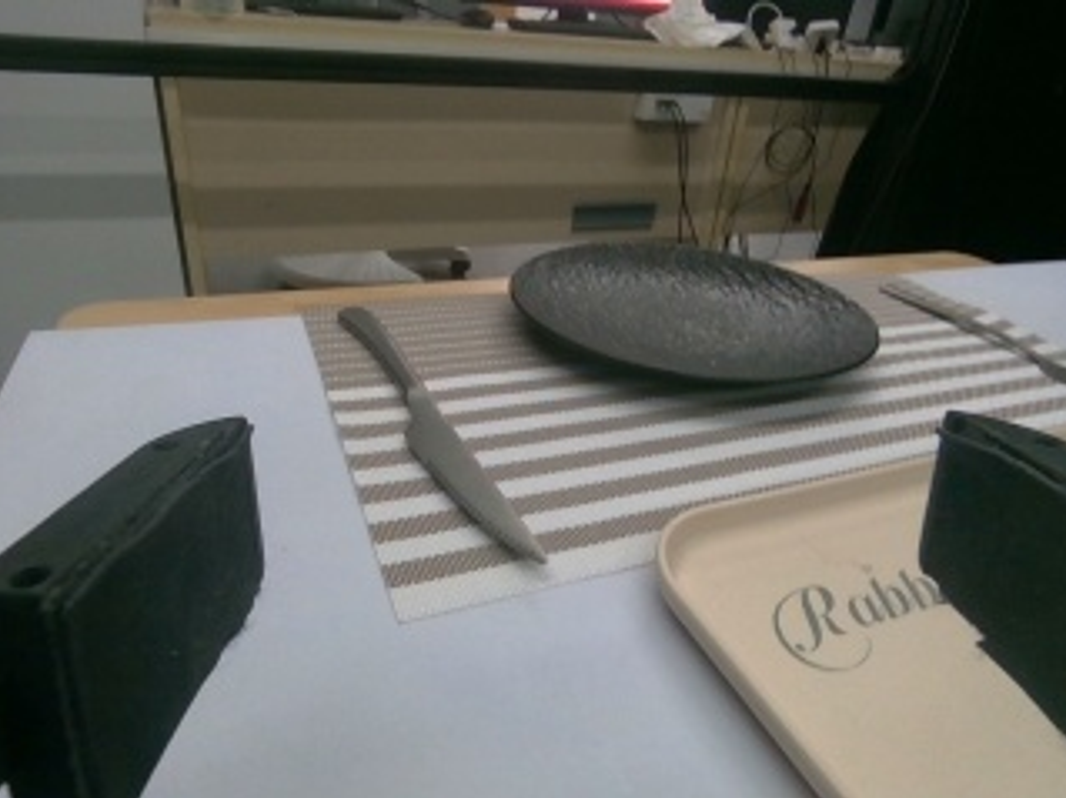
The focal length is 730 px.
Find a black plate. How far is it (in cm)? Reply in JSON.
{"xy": [690, 312], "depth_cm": 44.0}
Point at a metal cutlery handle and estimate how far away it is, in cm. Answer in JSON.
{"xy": [359, 322], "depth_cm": 39.8}
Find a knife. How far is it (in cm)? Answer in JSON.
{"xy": [432, 442], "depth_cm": 30.0}
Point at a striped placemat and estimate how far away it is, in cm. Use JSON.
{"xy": [609, 445], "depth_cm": 31.2}
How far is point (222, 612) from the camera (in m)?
0.083
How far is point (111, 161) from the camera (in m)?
1.201
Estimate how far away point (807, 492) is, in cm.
27.4
